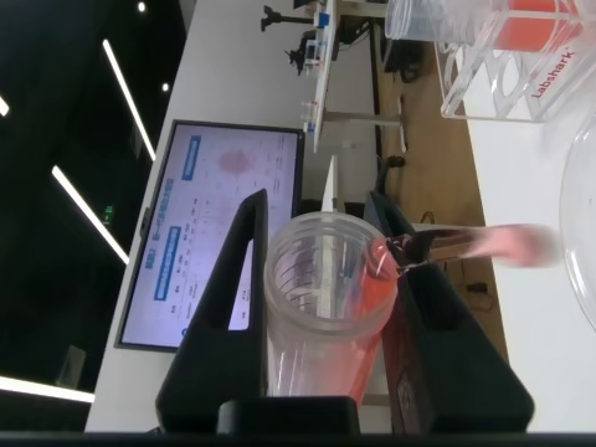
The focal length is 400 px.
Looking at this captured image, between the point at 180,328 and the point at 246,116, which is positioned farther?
the point at 246,116

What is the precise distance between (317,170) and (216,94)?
52.16 inches

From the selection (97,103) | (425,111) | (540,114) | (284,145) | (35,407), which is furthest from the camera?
(97,103)

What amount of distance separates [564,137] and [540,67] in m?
0.048

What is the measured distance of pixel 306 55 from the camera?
3075 mm

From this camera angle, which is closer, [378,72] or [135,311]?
[135,311]

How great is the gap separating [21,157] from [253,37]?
8.996ft

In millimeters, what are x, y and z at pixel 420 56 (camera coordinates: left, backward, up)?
(-879, -2905, 1203)

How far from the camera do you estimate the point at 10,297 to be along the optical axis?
396.9 cm

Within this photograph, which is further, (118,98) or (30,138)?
(118,98)

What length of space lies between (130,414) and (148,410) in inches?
5.18

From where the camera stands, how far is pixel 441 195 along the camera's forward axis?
2.351 meters

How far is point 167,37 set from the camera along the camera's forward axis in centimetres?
599.5

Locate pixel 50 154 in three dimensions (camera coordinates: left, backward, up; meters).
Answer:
(2.727, -4.287, 0.758)

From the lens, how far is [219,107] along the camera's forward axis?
4015mm

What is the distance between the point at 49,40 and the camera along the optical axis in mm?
4143

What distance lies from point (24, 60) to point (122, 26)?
1.600 metres

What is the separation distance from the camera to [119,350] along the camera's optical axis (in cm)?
305.7

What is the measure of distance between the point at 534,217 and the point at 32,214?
4.882 m

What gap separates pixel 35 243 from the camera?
4204 millimetres

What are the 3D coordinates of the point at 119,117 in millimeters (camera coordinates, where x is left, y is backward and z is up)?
(2379, -5246, 1416)

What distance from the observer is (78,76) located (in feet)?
14.952

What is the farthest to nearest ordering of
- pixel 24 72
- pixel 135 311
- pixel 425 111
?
1. pixel 24 72
2. pixel 135 311
3. pixel 425 111
